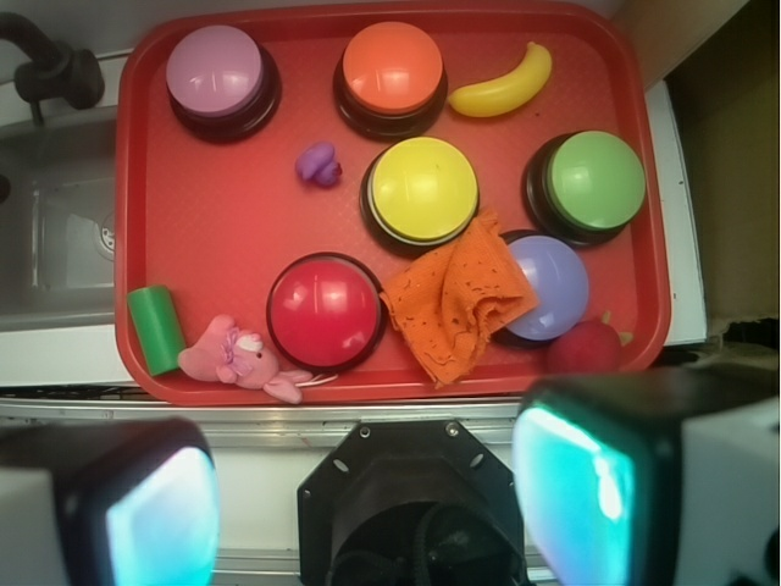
The distance from the camera to the orange button seen at (392, 70) is 10.9 inches.
The yellow button seen at (424, 189) is roughly 3.0 inches across.
Measured from the camera, the banana is 11.4 inches away.
